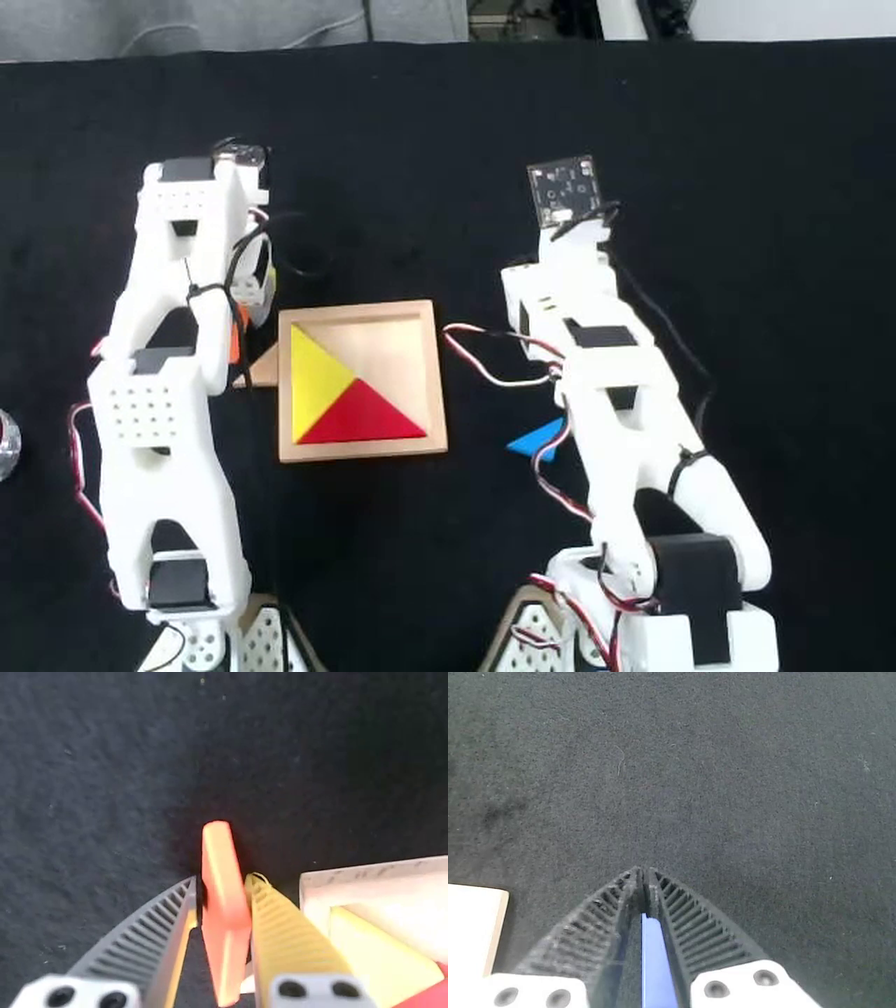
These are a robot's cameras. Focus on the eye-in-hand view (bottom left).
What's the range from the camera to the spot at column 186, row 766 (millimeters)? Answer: 92
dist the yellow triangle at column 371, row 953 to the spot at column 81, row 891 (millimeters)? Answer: 112
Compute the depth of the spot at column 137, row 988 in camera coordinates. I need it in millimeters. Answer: 74
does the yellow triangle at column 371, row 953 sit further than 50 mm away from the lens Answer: yep
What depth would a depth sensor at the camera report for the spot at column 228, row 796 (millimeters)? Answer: 97
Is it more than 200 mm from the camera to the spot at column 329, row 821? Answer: nope
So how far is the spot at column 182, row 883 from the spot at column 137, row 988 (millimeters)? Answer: 44
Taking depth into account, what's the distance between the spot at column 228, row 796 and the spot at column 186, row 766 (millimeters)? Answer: 16
